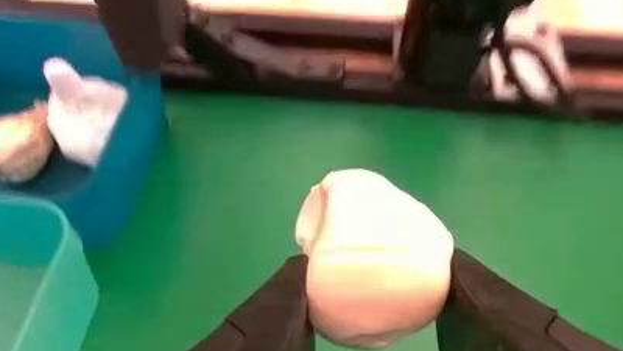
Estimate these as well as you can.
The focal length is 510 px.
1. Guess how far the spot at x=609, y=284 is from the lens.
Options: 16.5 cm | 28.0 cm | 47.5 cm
28.0 cm
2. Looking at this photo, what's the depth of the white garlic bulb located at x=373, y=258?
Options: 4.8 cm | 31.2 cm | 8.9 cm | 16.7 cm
8.9 cm
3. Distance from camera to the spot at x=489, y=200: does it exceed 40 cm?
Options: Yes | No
No
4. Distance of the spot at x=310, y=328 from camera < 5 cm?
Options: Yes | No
No
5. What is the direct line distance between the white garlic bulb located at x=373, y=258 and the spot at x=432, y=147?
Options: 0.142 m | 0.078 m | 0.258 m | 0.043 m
0.258 m
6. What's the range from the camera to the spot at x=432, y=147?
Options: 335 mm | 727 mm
335 mm
